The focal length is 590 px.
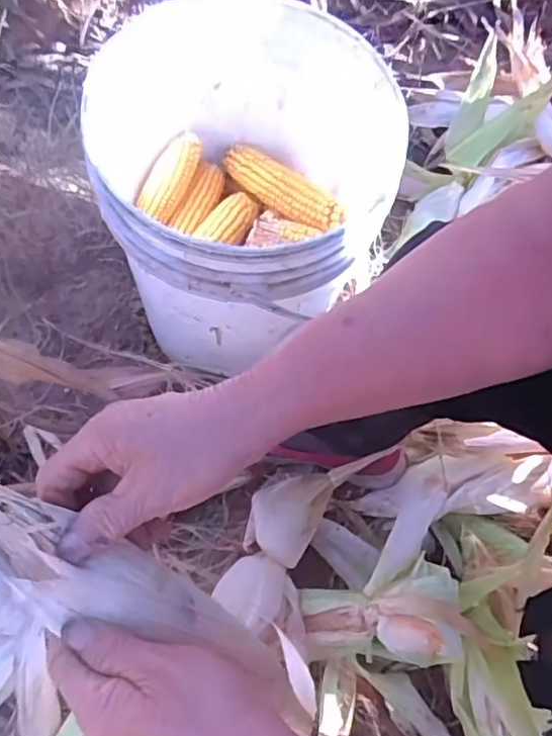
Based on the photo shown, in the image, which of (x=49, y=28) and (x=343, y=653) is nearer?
(x=343, y=653)

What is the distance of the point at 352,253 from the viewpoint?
814mm

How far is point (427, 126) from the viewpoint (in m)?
1.06

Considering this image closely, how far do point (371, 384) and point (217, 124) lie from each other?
55.2 cm

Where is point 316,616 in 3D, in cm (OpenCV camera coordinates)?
(4.4, 26.9, 62.8)

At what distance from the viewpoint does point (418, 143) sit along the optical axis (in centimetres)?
107.2

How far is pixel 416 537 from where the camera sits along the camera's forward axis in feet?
2.20

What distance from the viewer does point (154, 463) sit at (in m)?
0.29

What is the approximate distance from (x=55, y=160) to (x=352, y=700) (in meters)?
0.95

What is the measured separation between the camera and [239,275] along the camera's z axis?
52.9 centimetres

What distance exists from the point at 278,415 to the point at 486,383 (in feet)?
0.41

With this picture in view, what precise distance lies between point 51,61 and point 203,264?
90.1cm

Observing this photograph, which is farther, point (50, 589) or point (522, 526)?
point (522, 526)

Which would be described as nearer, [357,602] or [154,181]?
[357,602]

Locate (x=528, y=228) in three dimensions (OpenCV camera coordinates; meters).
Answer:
(0.130, -0.071, 0.312)

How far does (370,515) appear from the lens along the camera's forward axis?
0.76 meters

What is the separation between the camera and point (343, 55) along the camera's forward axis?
641 millimetres

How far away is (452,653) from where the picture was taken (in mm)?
587

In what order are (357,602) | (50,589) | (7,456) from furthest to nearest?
(7,456)
(357,602)
(50,589)

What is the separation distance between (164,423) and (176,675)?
118 millimetres

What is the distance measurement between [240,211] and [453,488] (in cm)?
43.1

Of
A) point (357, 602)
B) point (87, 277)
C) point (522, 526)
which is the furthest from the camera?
point (87, 277)

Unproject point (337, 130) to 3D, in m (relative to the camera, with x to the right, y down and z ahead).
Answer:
(0.074, -0.286, 0.734)
